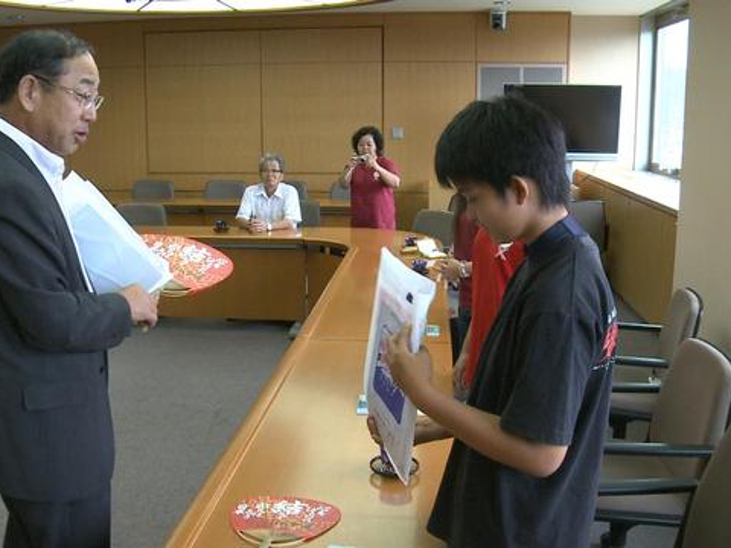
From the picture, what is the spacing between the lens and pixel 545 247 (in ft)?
3.81

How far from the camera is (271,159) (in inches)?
232

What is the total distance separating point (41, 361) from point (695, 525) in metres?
1.43

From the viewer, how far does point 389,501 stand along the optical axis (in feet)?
5.66

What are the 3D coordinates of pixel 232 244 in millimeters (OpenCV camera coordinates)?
(-944, -210, 5883)

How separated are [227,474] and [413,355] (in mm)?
768

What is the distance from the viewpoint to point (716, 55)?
3.29 m

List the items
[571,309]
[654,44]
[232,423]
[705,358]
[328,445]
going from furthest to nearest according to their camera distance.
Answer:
[654,44], [232,423], [705,358], [328,445], [571,309]

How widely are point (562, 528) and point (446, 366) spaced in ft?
5.29

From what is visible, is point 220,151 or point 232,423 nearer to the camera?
point 232,423

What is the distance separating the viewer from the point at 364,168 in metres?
5.98

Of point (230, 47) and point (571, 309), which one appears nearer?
point (571, 309)

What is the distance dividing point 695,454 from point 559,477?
124 centimetres

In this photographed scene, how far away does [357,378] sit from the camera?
2.58 meters

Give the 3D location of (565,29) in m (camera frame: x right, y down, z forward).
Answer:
(2.16, -2.64, 9.19)

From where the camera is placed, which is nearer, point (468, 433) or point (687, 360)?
point (468, 433)

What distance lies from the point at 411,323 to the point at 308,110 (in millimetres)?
8719

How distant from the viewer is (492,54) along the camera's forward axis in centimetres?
937

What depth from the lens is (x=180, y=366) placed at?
5.23 meters

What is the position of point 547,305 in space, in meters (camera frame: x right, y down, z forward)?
(0.23, 0.04, 1.09)

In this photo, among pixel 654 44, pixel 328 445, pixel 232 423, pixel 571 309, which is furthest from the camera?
pixel 654 44

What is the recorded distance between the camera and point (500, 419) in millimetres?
1136

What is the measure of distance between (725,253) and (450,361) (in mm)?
1199
